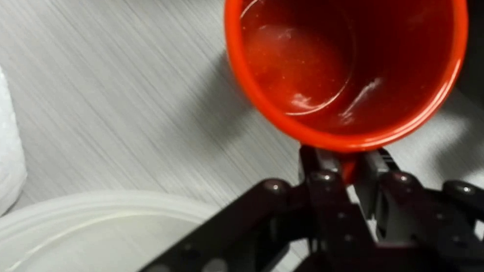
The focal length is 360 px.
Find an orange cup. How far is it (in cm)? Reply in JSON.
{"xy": [346, 13], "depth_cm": 21.0}
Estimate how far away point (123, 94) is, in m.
0.240
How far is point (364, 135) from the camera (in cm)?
13.9
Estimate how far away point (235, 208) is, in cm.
10.8
